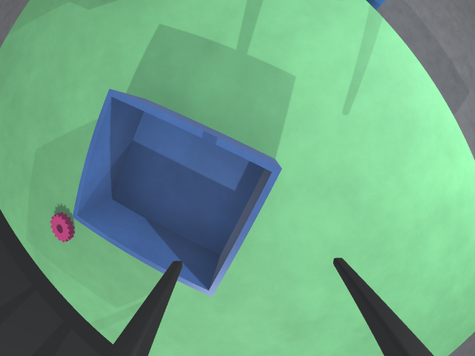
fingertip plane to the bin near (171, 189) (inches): 4
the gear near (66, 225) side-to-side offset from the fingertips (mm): 240 left
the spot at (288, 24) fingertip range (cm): 22
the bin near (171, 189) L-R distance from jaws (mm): 85 left
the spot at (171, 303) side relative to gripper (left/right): left
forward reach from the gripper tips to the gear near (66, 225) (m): 0.10
